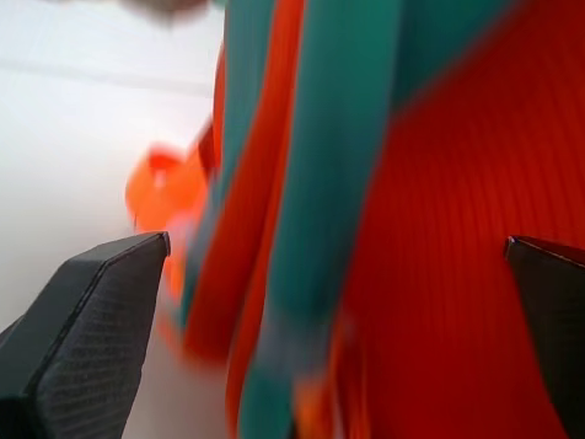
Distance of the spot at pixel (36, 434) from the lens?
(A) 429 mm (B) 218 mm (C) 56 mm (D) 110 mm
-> C
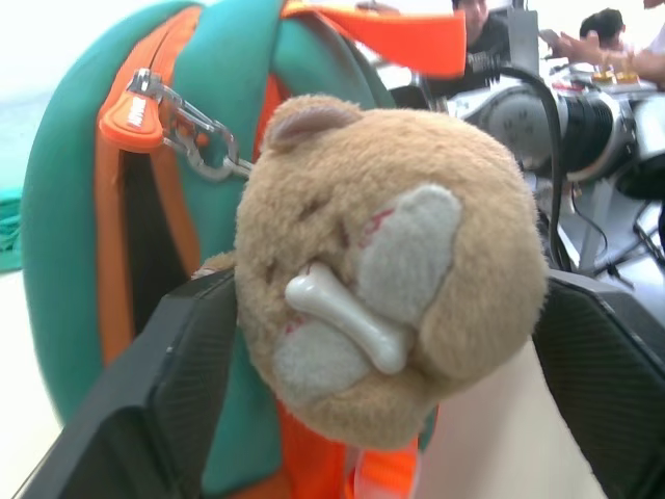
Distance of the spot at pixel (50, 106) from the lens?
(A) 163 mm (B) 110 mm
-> B
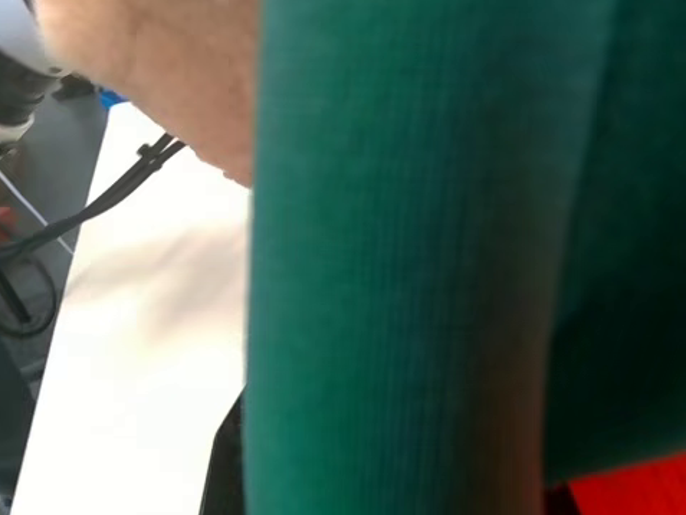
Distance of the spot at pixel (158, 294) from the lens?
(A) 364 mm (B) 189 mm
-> A
